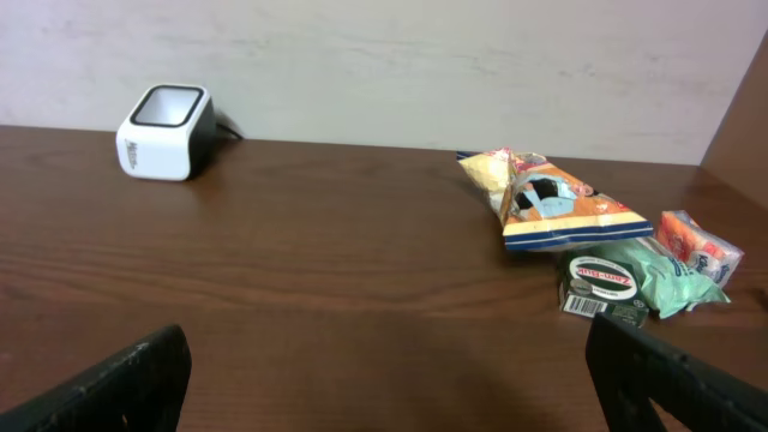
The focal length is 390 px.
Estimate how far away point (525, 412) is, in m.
0.259
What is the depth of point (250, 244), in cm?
38.5
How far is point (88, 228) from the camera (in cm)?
38.1
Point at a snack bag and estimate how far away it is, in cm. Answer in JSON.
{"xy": [711, 256], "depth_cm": 34.8}
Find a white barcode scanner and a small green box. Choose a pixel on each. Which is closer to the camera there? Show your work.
White barcode scanner: at (166, 132), depth ≈ 44.5 cm
Small green box: at (598, 286), depth ≈ 33.6 cm
Depths: 33.6 < 44.5
Closer to the camera: small green box
